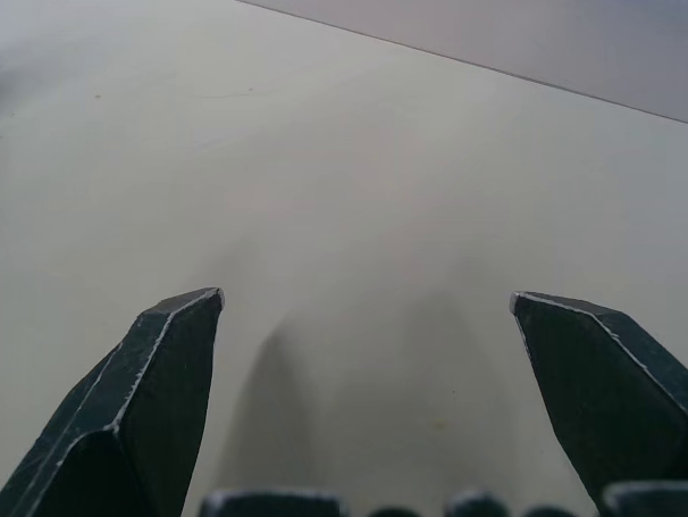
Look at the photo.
**Question:** the depth at the spot at pixel (x=392, y=461)?
**Answer:** 0.099 meters

**Question:** the depth at the spot at pixel (x=570, y=332)?
**Answer:** 0.080 meters

**Question:** the depth at the spot at pixel (x=389, y=290)?
**Answer:** 0.130 meters

**Question:** the depth at the spot at pixel (x=404, y=355)?
**Answer:** 0.117 meters

**Question:** the depth at the spot at pixel (x=674, y=118)?
**Answer:** 0.197 meters

